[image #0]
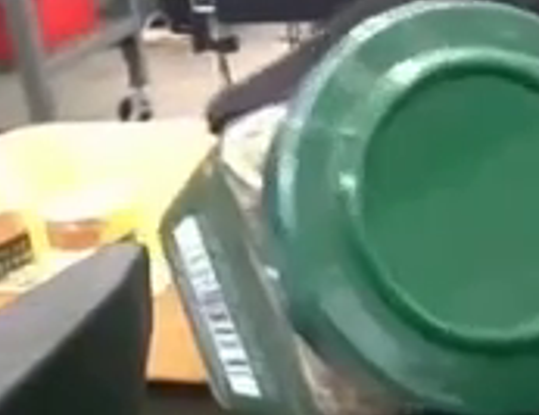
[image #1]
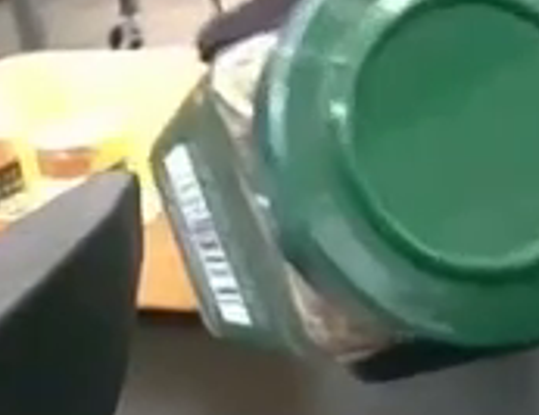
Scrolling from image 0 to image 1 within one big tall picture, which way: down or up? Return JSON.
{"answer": "down"}
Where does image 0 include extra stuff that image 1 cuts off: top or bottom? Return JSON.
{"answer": "top"}
